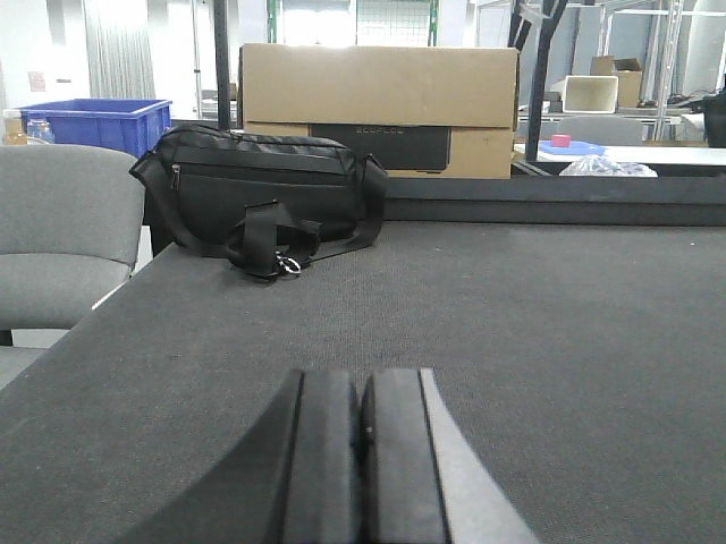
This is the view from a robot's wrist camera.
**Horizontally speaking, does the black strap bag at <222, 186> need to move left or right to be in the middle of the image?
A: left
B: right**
B

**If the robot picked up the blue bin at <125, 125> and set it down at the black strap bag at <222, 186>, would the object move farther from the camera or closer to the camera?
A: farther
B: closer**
B

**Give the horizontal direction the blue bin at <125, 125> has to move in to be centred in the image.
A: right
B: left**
A

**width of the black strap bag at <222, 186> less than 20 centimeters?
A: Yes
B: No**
B

